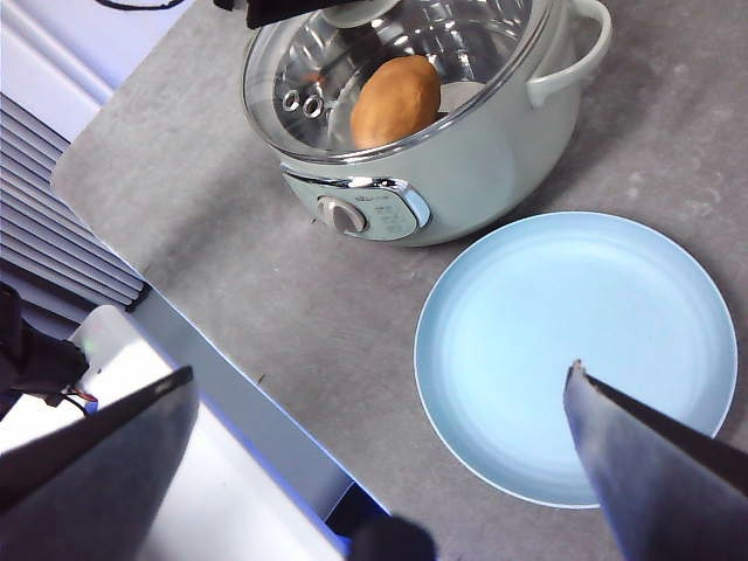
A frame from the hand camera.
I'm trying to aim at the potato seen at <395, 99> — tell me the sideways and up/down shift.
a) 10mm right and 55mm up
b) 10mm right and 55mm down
a
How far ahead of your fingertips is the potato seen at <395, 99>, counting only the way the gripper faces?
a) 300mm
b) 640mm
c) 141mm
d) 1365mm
a
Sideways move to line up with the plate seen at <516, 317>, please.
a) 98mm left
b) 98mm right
b
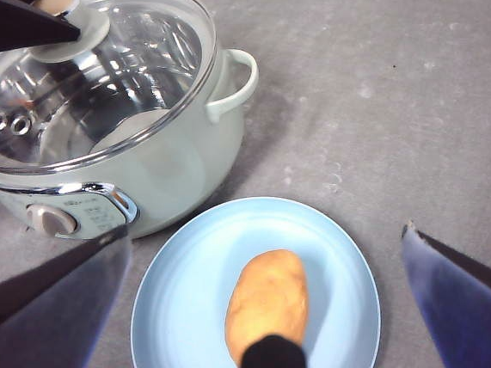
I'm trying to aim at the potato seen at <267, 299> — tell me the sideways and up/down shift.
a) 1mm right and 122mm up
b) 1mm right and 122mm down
b
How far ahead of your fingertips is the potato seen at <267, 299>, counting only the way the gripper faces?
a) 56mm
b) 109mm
b
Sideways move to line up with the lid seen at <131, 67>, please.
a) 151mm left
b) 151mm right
a
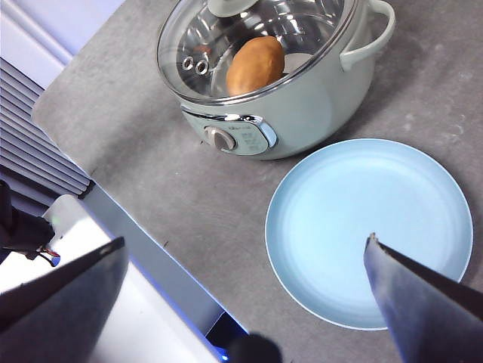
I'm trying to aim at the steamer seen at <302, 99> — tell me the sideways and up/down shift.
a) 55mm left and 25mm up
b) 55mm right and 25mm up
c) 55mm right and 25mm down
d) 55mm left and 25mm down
b
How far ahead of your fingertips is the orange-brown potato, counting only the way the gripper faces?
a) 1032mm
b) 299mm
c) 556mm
b
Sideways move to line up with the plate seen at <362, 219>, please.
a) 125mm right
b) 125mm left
a
